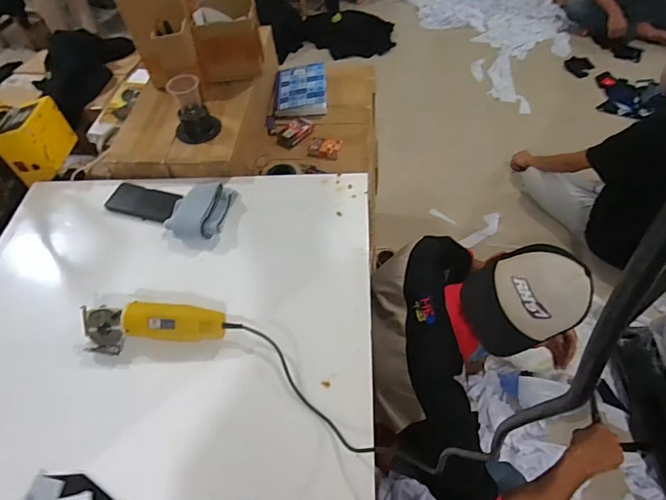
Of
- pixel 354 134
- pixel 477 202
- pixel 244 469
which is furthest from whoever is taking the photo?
pixel 477 202

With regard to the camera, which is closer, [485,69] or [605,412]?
[605,412]

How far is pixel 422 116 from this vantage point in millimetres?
2423

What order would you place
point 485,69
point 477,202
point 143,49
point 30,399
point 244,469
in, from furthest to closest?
point 485,69 > point 477,202 > point 143,49 > point 30,399 > point 244,469

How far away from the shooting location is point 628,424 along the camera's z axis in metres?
1.337

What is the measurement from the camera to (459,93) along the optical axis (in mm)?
2497

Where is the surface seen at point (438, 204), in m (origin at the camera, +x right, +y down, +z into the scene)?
(0.507, -0.220, 2.089)

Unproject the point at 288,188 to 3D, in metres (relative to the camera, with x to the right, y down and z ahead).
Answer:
(-0.099, -0.136, 0.960)

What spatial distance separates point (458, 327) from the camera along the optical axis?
0.834m

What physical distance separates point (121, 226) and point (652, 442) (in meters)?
1.629

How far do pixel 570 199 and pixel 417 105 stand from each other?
108.2 centimetres

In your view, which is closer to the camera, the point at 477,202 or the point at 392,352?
the point at 392,352

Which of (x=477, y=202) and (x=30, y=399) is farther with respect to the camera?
(x=477, y=202)

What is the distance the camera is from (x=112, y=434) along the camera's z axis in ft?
2.304

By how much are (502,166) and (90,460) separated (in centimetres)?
200.1

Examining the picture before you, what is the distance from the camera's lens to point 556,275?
740 millimetres

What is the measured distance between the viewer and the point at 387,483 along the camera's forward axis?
4.242 ft

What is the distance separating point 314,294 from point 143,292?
0.326 m

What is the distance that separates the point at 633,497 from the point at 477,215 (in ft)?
3.798

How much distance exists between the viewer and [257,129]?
3.935ft

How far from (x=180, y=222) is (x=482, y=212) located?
148.8 centimetres

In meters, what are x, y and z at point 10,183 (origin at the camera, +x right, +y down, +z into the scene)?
(-0.799, -0.165, 1.076)

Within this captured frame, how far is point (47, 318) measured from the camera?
79.7 cm
